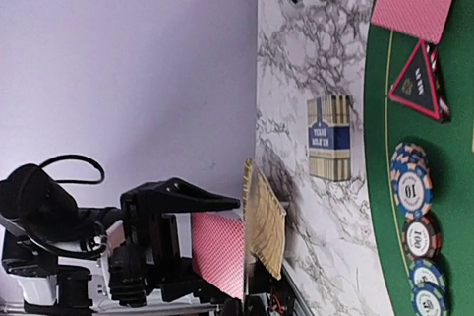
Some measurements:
From the look of it, the blue-and-cream striped card box at pixel (327, 112) is 13.7 in from the camera.
Taking its longest dimension, the blue-and-cream striped card box at pixel (327, 112) measures about 3.4 in.
Relative to the camera, the dark triangular marker at pixel (417, 89) sits at a depth of 8.7 in.
